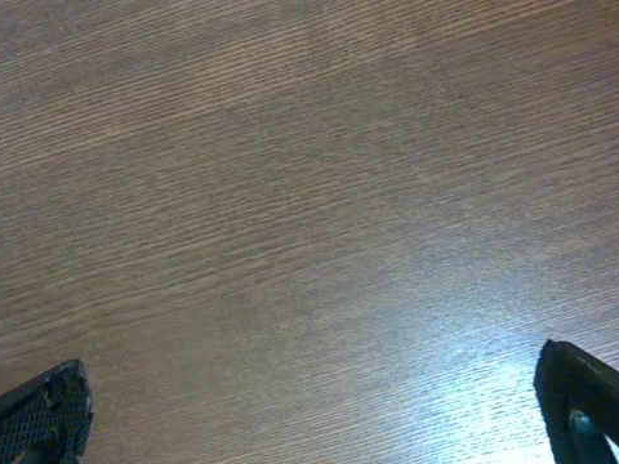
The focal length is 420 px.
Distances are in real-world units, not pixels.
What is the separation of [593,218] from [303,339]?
0.189m

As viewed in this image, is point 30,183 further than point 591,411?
Yes

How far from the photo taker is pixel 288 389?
25.1cm

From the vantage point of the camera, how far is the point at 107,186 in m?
0.239

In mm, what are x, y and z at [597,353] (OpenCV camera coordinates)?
(175, 74, 261)

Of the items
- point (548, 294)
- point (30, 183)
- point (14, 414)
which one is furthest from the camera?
point (548, 294)

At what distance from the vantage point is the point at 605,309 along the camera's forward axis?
0.260 meters

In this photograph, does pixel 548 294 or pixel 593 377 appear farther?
pixel 548 294

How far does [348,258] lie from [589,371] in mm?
179

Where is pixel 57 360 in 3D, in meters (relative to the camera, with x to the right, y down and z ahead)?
(-0.150, 0.076, 0.241)

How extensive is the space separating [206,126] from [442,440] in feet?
0.774

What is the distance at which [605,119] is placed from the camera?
25.4 centimetres

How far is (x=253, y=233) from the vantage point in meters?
0.245

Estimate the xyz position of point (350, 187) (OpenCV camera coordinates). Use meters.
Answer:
(0.023, -0.026, 0.247)

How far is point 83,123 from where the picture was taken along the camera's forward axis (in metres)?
0.236

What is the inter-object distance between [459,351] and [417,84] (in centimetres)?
16.1

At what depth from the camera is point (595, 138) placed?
25.4 centimetres

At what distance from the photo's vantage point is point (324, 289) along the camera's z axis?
24.9cm

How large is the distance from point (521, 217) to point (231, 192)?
173 millimetres

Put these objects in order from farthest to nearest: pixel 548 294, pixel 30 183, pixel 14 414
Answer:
pixel 548 294, pixel 30 183, pixel 14 414

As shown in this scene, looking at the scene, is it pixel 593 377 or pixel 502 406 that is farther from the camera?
pixel 502 406

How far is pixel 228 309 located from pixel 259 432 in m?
0.077

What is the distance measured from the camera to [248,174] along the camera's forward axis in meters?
0.243
